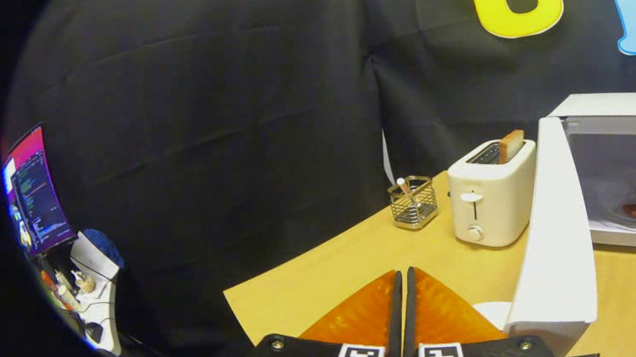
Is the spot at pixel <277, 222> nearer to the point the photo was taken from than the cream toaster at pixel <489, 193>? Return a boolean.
False
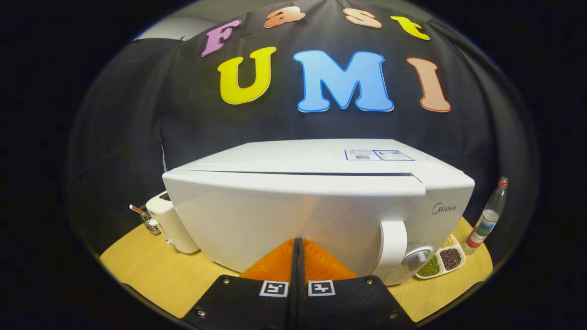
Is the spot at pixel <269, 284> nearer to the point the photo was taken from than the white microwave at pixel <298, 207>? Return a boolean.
True
